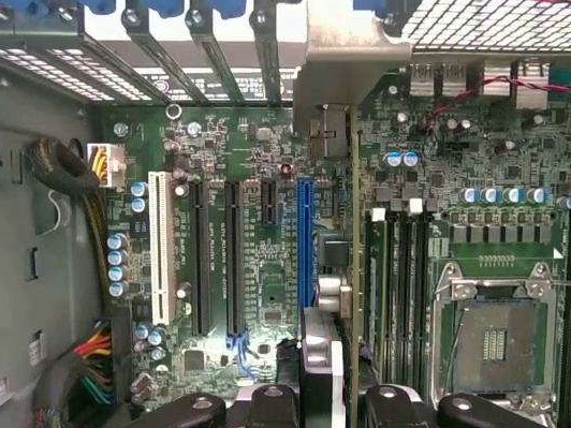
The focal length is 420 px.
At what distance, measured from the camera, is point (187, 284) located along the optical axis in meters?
0.245

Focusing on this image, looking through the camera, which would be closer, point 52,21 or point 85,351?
point 52,21

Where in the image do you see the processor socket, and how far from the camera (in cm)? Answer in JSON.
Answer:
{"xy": [493, 342], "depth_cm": 24.9}

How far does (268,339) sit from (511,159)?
18.0 cm

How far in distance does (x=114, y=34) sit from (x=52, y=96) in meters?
0.085

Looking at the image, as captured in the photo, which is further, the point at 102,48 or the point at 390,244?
the point at 390,244

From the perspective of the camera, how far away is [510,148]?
0.233m

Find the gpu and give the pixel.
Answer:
[353, 236]

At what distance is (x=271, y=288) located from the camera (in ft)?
0.818

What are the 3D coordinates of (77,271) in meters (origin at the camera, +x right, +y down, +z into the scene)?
(-0.111, 0.031, 0.228)

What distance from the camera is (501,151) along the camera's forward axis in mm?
239

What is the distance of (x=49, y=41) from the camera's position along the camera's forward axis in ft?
0.467

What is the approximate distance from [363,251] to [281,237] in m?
0.048

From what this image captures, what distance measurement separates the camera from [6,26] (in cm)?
13.7

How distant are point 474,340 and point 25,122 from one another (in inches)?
10.34

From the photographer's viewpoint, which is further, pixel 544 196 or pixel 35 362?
pixel 544 196

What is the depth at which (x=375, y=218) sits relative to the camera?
0.227 m

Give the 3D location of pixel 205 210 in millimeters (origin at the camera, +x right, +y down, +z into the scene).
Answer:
(-46, -2, 244)

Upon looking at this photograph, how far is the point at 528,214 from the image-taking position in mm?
246
